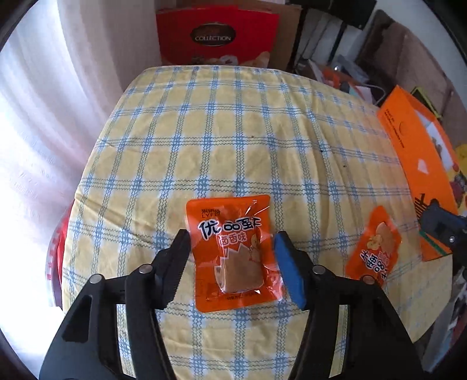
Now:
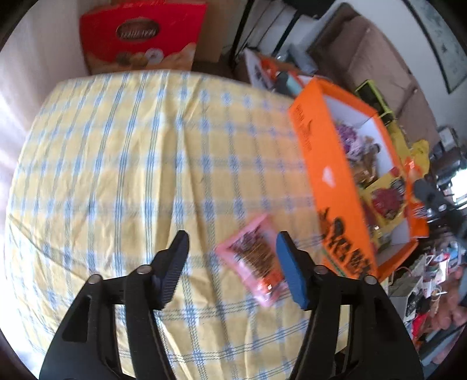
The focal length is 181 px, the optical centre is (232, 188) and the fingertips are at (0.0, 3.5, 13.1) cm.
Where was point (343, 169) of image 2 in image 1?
[436, 160]
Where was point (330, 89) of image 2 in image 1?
[407, 95]
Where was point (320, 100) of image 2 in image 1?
[407, 104]
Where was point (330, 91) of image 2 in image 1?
[409, 97]
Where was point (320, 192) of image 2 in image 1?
[415, 181]
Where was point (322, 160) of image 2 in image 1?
[415, 154]
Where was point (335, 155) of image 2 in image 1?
[427, 149]
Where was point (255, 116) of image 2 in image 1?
[359, 117]
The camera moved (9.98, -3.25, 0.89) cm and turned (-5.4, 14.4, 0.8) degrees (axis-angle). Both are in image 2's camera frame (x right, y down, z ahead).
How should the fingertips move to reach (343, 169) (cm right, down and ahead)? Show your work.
In image 1: (436, 160)
Lens distortion: too large to triangulate
Depth by eye: about 14.5 cm
Right of the camera: about 10.4 cm
Down from the camera: about -1.8 cm
From the fingertips = (right, down, depth) - fingertips = (10.4, -1.8, 14.5) - (0.0, 3.5, 13.1) = (10.4, -5.3, 1.4) cm
Between the fingers? no
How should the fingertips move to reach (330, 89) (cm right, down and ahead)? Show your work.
In image 1: (407, 95)
Lens distortion: too large to triangulate
Depth by eye: about 19.4 cm
Right of the camera: about 13.7 cm
Down from the camera: about -13.8 cm
From the fingertips = (right, down, depth) - fingertips = (13.7, -13.8, 19.4) - (0.0, 3.5, 13.1) = (13.7, -17.3, 6.3) cm
Between the fingers? no
